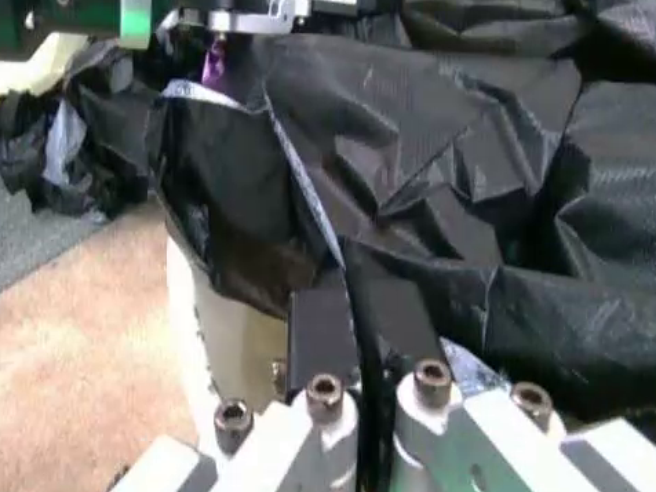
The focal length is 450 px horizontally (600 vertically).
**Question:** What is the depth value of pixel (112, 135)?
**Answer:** ~68.1cm

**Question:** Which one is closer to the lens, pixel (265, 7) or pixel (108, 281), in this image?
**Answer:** Pixel (265, 7)

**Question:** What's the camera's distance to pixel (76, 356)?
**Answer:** ~59.5cm

